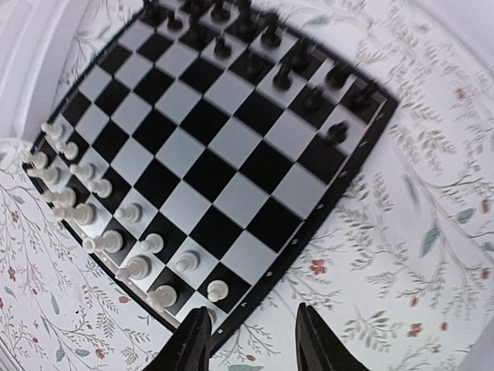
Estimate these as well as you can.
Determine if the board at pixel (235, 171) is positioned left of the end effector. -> yes
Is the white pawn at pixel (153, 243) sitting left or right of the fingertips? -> left
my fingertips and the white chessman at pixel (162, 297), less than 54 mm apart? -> no
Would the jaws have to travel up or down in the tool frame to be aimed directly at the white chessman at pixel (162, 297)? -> down
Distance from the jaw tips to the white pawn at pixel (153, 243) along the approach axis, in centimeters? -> 9.0
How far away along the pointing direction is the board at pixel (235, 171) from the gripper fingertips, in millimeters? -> 125
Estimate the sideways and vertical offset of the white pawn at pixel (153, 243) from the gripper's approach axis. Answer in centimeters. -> 7.3 left, 3.5 down
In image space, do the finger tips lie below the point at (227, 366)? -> no
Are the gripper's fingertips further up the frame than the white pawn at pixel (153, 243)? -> no
